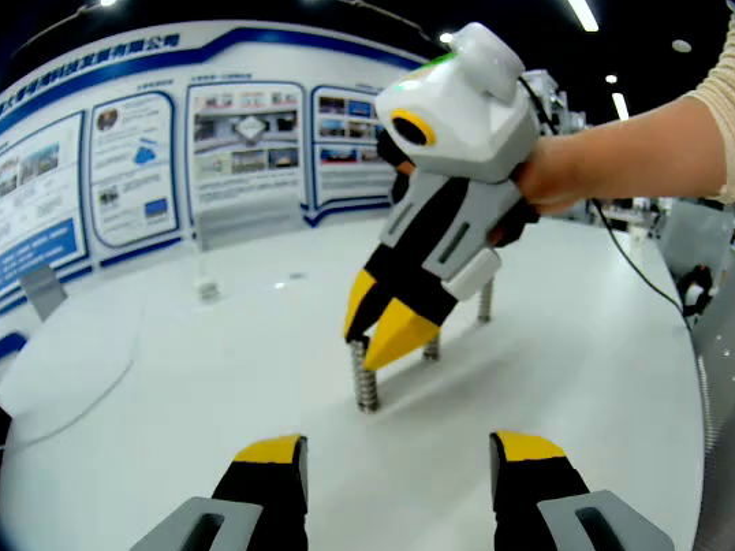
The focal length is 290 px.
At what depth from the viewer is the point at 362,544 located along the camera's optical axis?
94mm

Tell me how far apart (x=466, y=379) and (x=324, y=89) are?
260.7 centimetres

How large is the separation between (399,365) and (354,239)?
0.63 meters

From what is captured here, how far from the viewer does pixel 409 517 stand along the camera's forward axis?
0.11m

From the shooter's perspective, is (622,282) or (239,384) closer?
(239,384)

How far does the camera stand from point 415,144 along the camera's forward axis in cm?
14.3

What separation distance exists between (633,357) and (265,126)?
2398 millimetres

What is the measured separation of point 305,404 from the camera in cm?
20.2

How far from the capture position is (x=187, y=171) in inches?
66.10

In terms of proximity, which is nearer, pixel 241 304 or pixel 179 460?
pixel 179 460

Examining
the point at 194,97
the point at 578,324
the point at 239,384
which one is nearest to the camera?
the point at 239,384

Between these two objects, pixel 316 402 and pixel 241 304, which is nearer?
pixel 316 402

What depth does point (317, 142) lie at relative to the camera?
2.25 m

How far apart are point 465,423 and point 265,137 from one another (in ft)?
7.58

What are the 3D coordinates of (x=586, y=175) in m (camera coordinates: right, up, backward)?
(0.142, 0.071, -0.144)

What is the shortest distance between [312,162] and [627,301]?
7.696 feet

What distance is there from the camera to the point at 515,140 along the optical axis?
0.12m

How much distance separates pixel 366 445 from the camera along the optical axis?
0.16 m

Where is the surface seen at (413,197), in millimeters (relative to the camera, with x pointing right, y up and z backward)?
(30, 52, -187)

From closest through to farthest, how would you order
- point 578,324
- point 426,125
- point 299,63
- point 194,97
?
point 426,125 → point 578,324 → point 194,97 → point 299,63

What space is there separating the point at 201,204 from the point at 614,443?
2259mm

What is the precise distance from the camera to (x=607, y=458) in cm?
10.7

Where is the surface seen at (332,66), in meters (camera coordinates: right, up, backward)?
(-0.355, 1.881, -2.098)
